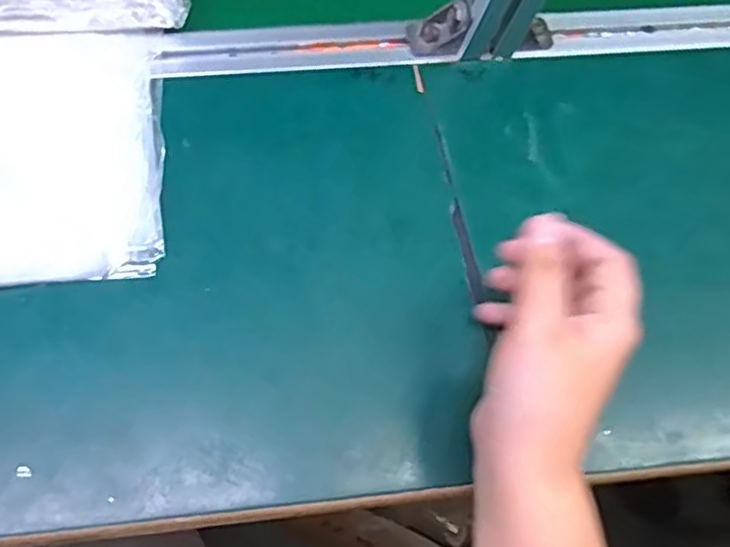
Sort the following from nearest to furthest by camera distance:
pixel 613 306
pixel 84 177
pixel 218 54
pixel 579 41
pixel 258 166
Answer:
pixel 613 306, pixel 84 177, pixel 258 166, pixel 218 54, pixel 579 41

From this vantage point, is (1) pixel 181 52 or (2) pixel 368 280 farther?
(1) pixel 181 52

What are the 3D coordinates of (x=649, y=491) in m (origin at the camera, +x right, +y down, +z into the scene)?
(0.466, 0.377, 1.210)

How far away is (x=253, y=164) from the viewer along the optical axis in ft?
1.395

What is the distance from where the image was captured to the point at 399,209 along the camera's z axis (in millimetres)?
438

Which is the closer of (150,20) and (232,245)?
(232,245)

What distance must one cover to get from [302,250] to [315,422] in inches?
4.27

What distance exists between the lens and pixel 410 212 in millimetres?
439

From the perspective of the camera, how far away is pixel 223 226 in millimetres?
399

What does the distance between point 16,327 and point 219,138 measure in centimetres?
18.1

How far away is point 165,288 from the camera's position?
0.377 meters

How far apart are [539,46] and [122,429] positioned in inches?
15.95

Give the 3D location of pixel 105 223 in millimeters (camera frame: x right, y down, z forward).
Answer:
(-159, -31, 374)

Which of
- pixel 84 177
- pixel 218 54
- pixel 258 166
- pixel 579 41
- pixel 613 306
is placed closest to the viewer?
pixel 613 306

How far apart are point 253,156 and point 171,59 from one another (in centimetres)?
9.9

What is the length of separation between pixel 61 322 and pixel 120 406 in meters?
0.062

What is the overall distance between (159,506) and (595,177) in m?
0.357

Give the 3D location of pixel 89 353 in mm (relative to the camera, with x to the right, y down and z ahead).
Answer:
(-161, 47, 351)

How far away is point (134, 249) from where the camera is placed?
375 millimetres

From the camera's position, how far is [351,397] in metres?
0.376

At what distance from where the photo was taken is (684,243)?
0.481 m

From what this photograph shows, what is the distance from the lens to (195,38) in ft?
1.538
